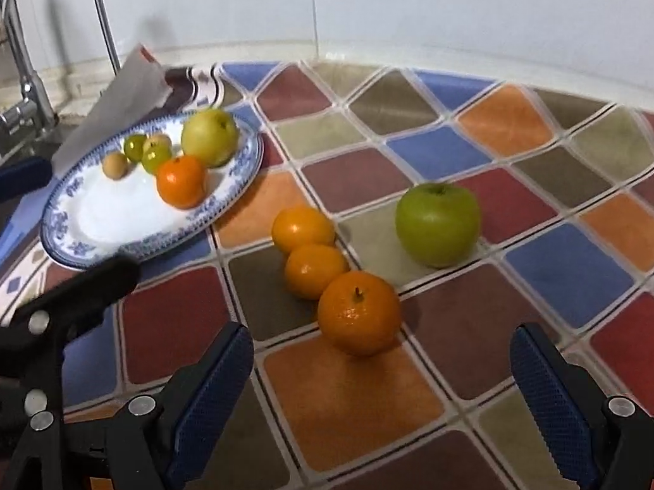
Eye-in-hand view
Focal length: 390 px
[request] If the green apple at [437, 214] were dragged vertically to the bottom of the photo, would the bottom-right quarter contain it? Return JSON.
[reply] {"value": "yes"}
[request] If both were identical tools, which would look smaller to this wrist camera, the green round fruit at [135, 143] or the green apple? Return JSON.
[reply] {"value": "the green round fruit"}
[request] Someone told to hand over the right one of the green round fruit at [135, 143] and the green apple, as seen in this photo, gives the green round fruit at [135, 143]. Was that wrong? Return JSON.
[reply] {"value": "yes"}
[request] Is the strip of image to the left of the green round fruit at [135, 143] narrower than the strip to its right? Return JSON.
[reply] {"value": "yes"}
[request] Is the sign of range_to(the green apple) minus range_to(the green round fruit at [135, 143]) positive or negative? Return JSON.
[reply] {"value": "negative"}
